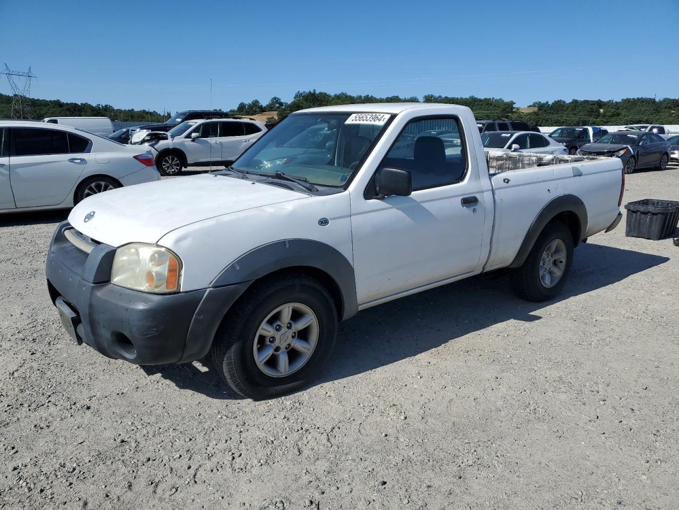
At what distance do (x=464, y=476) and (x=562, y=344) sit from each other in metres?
2.07

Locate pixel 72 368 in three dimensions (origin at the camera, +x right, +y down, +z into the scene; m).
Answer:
(-1.90, 0.81, 4.02)

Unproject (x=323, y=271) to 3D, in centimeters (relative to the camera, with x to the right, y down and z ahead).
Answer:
(-11, 11, 371)

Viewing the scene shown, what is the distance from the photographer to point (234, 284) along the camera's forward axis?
10.7 feet

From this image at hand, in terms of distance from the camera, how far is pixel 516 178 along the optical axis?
4.95 metres

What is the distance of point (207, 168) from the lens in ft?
64.3

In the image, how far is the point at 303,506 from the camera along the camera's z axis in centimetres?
272

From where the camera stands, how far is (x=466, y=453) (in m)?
3.15

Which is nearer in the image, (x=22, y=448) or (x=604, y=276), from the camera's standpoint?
(x=22, y=448)

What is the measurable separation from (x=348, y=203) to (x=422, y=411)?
4.67 feet

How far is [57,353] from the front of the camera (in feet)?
14.0

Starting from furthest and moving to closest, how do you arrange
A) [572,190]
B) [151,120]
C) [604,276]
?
[151,120] > [604,276] > [572,190]

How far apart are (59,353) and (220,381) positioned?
52.8 inches

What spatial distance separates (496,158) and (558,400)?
11.9ft

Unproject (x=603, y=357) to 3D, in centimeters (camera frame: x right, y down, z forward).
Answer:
(205, 80, 439)

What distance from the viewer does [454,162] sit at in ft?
15.0

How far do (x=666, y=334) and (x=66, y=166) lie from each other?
8.48 m

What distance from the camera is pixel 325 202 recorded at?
3.70 metres

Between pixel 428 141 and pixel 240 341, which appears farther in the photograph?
pixel 428 141

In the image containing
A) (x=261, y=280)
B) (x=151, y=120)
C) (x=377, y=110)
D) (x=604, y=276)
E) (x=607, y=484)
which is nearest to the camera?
(x=607, y=484)

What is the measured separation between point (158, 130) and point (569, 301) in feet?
61.2

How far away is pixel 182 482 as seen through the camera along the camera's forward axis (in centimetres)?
287

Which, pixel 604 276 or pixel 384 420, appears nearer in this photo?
pixel 384 420
